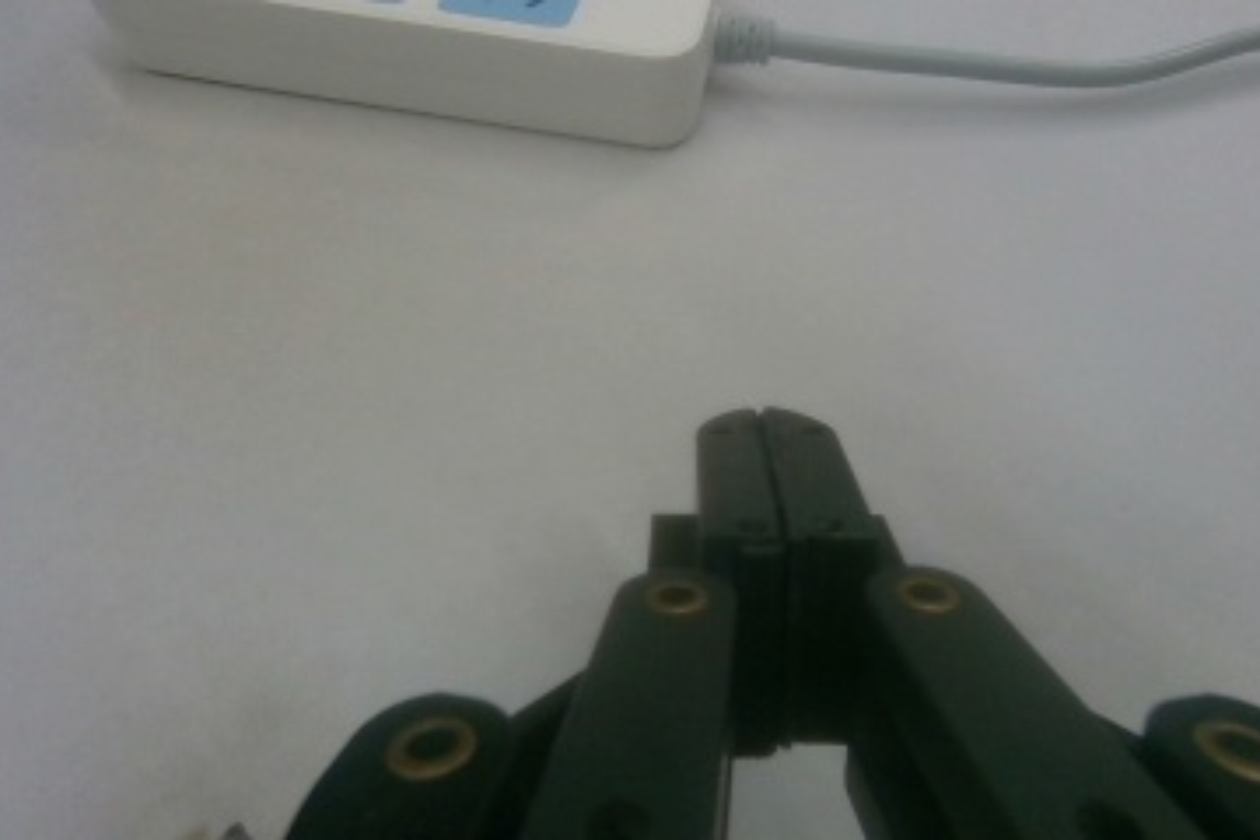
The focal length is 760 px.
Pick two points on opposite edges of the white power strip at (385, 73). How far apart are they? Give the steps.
Actual size ≈ 15.5 cm
Opposite edges: (159, 73), (705, 73)
Size in pixels = 705 - 159 = 546 px
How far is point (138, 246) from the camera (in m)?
0.181
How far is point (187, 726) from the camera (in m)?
0.128
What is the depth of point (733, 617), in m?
0.069
